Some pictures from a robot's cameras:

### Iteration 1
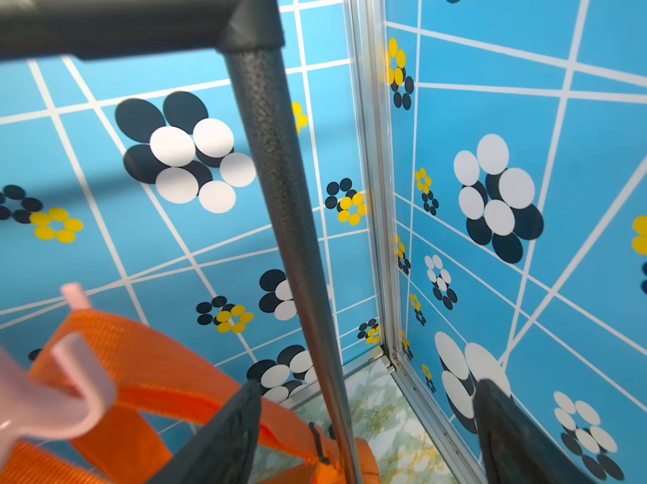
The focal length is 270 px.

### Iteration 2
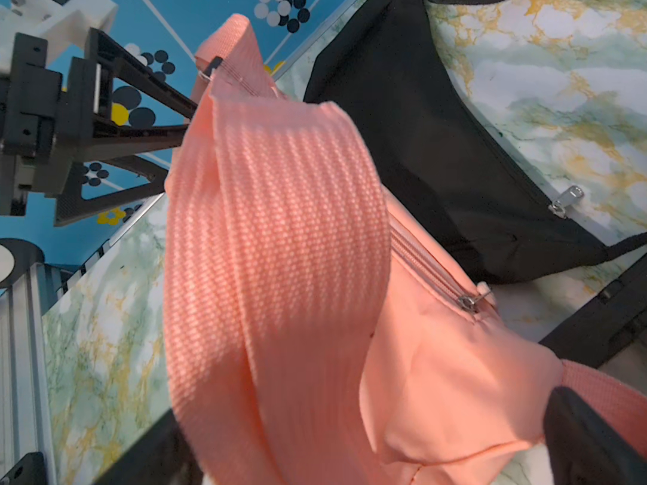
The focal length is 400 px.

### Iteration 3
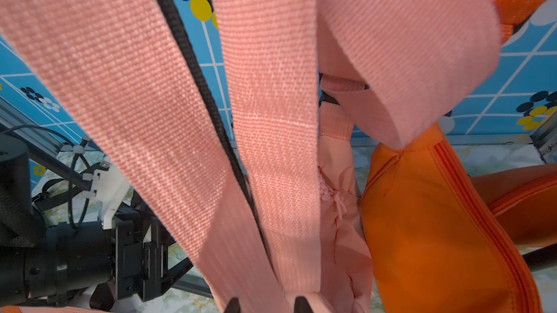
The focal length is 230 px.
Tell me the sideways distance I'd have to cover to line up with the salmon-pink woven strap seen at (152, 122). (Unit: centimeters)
Left by 3.6 centimetres.

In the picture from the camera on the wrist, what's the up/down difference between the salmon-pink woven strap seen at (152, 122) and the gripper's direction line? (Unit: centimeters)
Up by 7.1 centimetres.

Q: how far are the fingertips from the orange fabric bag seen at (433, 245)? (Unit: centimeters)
24.0 centimetres.

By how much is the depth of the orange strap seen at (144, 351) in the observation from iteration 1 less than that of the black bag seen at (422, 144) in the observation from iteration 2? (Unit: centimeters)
21.6 centimetres.

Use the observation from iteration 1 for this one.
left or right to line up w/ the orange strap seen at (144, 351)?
Left.

